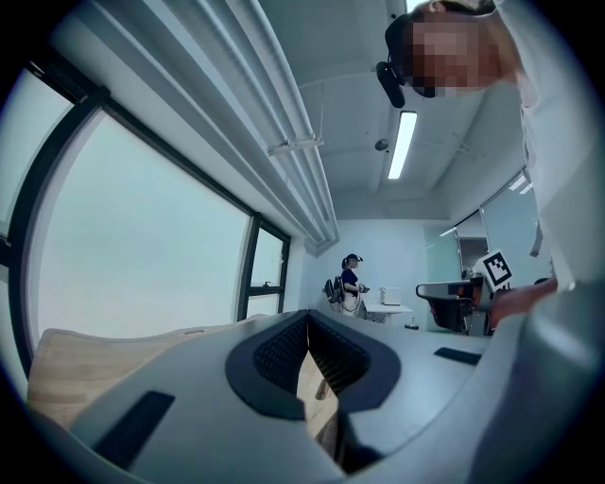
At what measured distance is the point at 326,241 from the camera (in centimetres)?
334.5

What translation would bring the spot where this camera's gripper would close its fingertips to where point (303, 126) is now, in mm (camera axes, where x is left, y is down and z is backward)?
(18, -782, -657)

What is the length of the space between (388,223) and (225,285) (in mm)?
3314

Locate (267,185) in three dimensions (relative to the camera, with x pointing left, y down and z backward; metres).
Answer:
(0.380, -0.542, -1.335)

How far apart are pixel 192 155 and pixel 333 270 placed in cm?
300.8

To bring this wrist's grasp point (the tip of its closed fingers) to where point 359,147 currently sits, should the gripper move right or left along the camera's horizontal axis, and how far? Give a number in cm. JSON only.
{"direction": "right", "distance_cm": 97.5}

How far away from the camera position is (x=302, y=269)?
2277 mm

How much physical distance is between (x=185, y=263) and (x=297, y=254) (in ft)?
5.439

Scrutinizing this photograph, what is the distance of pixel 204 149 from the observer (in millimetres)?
707

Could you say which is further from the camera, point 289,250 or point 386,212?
point 386,212

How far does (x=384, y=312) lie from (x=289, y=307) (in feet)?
4.520

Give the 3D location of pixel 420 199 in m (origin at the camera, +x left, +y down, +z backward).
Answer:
(-2.827, -1.001, -2.901)

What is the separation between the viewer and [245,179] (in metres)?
1.017

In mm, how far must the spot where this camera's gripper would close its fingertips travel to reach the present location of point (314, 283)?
3161

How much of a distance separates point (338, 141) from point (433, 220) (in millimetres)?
2761

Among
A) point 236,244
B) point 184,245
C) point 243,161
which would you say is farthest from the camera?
point 236,244

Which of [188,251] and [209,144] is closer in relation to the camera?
[209,144]

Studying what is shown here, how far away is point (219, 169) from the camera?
2.981 feet

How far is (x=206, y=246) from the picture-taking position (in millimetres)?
1063

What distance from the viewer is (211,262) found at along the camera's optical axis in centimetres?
110.5

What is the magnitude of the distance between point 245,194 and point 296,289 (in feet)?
5.191

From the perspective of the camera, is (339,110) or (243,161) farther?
(339,110)

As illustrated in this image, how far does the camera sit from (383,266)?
2.783 meters

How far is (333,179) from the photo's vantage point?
3.161 meters

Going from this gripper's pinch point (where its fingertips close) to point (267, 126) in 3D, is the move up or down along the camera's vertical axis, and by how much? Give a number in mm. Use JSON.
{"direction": "up", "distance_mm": 800}

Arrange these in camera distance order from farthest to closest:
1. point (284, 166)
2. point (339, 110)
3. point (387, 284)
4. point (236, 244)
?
point (387, 284)
point (339, 110)
point (236, 244)
point (284, 166)

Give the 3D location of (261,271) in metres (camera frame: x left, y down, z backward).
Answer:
(0.573, 0.409, -1.787)
